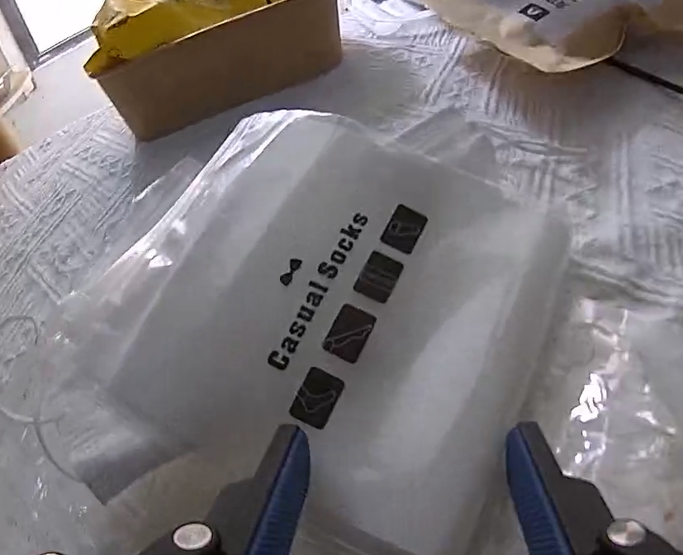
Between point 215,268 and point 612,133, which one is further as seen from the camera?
point 612,133

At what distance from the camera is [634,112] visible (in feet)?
0.665

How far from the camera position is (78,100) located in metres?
1.574

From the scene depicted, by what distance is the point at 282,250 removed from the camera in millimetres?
144

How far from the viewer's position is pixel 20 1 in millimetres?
1593

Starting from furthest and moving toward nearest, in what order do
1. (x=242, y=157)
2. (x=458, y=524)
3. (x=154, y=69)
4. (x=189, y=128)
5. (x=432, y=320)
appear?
(x=189, y=128) → (x=154, y=69) → (x=242, y=157) → (x=432, y=320) → (x=458, y=524)

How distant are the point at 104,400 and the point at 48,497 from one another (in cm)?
6.1

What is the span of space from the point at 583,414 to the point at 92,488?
0.137 metres

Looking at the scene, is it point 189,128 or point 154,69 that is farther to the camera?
point 189,128

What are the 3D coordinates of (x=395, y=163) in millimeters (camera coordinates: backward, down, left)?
(-159, -36, -17)

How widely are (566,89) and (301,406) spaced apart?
0.204 m

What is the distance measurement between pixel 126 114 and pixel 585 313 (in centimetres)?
28.0

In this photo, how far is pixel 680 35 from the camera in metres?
0.244

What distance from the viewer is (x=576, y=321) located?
0.142 meters

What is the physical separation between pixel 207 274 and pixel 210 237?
1.3cm

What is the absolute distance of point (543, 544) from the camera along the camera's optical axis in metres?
0.077

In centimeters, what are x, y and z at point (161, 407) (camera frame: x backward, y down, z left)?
(-12.7, 3.4, 4.9)

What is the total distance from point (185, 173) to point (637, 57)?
0.256 meters

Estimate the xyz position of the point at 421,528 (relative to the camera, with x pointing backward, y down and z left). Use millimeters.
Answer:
(-107, 58, -18)

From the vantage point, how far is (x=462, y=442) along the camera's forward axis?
116 millimetres

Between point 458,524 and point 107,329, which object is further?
point 107,329

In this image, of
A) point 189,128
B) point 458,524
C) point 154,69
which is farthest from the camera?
point 189,128

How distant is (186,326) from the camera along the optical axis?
136 mm
